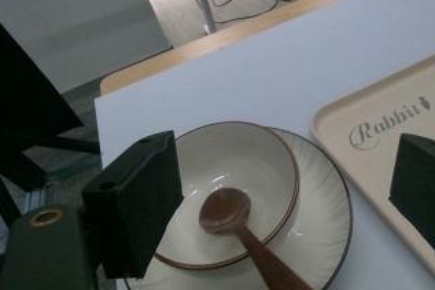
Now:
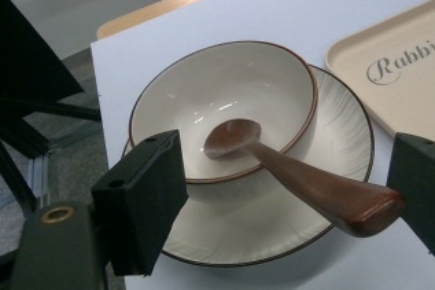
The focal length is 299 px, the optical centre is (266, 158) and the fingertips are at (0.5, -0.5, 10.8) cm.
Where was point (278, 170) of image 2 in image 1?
[261, 265]
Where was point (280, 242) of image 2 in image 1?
out of view
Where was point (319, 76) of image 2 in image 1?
[302, 149]
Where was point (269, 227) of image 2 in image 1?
out of view
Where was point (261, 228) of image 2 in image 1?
out of view
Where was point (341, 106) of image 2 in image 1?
[324, 176]
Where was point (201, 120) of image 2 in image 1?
[195, 193]
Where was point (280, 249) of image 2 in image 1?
out of view
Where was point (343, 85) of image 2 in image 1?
[326, 156]
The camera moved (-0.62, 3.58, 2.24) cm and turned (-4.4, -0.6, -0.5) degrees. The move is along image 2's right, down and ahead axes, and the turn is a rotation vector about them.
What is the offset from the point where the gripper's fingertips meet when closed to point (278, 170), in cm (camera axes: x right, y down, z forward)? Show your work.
Same point in image 1: (261, 265)
Lens distortion: small
Without the rotation = (261, 265) rotated by (4.4, 0.6, 0.5) degrees = (263, 240)
Parallax in y = 240 - 170 = 70 px
Pixels from centre = 240 - 158 = 82 px
Depth = (focal length * move down - pixels from centre * move ahead) / parallax = (299 * 3.58 - 82 * 2.24) / 70 = (1070.42 - 183.68) / 70 = 886.74 / 70 = 12.7 cm
Right of the camera = (x - centre x) * depth / focal length = (278 - 266) * 12.7 / 299 = 0.5 cm
Down from the camera = (y - centre y) * depth / focal length = (170 - 158) * 12.7 / 299 = 0.5 cm
Offset = (right, down, depth) - fingertips = (0.5, 0.5, 12.7) - (0.5, -0.5, 10.8) = (0.0, 1.0, 1.9) cm
Between the fingers? no
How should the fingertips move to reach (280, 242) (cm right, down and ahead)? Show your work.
Same point in image 1: out of view, so can't triangulate
Depth ~ 18.1 cm
Right of the camera = (x - centre x) * depth / focal length = (280 - 266) * 18.1 / 299 = 0.8 cm
Down from the camera = (y - centre y) * depth / focal length = (242 - 158) * 18.1 / 299 = 5.1 cm
Offset = (right, down, depth) - fingertips = (0.8, 5.1, 18.1) - (0.5, -0.5, 10.8) = (0.3, 5.6, 7.3) cm
Between the fingers? no
